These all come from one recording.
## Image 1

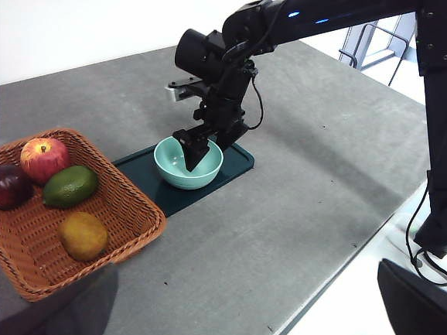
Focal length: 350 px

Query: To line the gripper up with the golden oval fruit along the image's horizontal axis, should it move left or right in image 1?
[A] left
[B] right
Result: [A] left
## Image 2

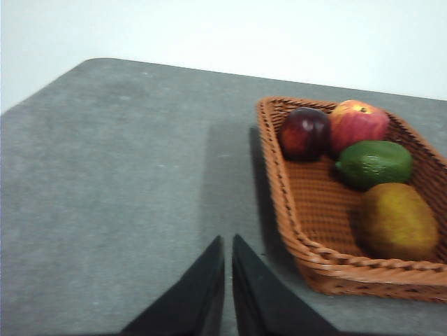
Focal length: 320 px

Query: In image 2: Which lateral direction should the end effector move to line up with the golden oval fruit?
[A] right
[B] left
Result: [A] right
